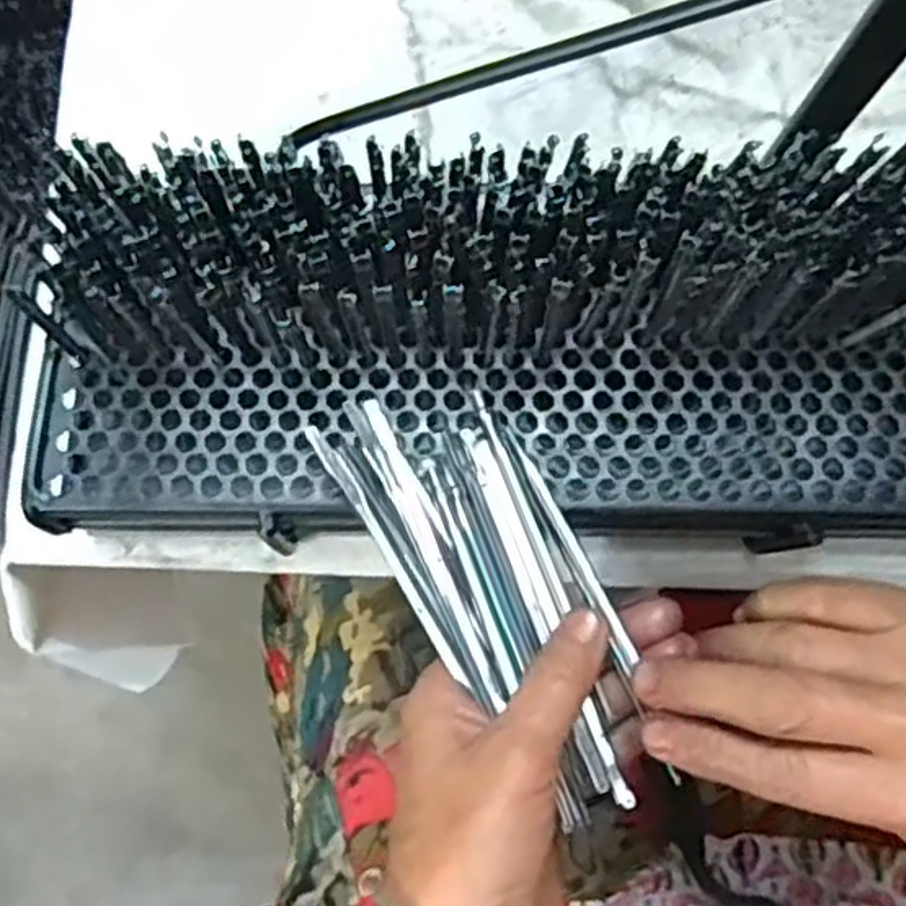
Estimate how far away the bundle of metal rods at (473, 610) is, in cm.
34.7
